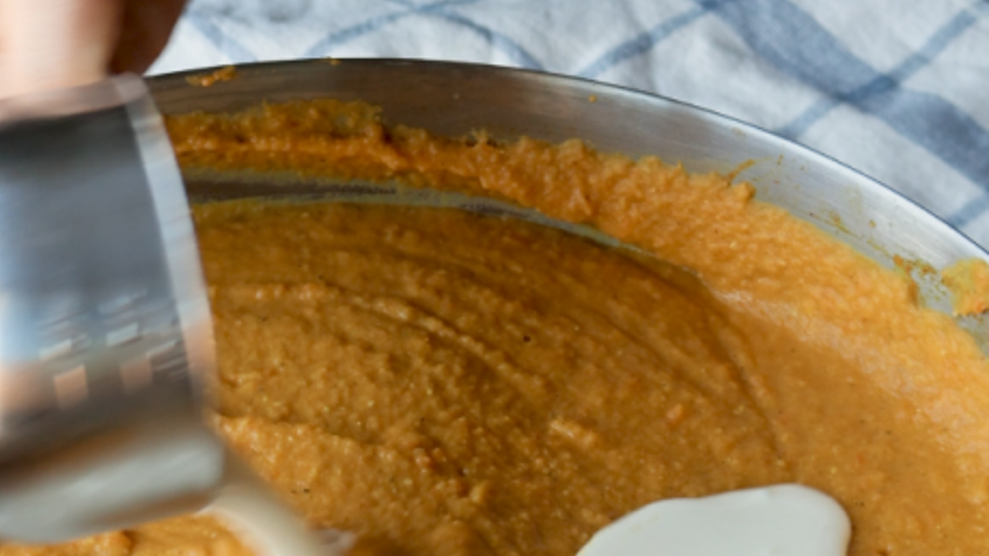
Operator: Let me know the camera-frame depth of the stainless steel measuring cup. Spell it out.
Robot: Forty-seven centimetres.
